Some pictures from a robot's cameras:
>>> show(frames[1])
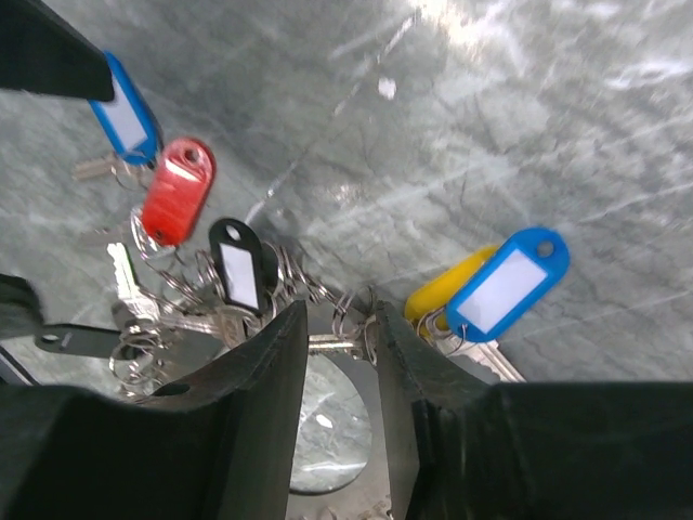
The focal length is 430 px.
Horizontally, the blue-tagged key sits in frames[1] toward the left.
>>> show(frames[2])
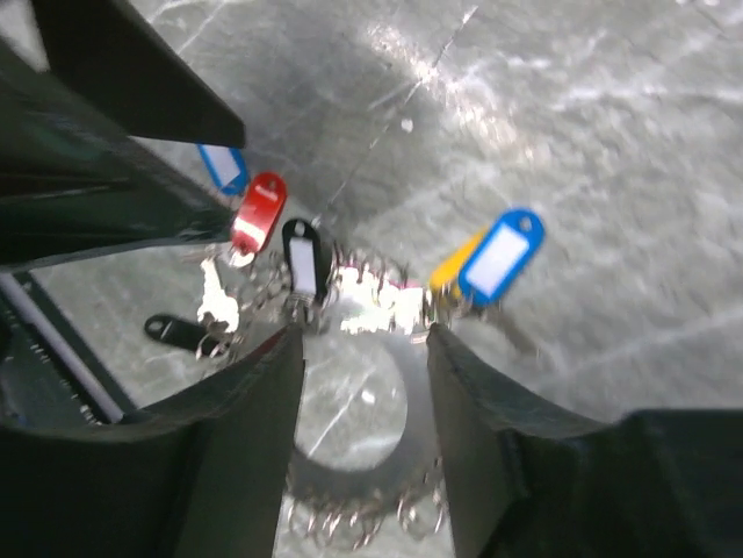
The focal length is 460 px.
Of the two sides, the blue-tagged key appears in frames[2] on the right.
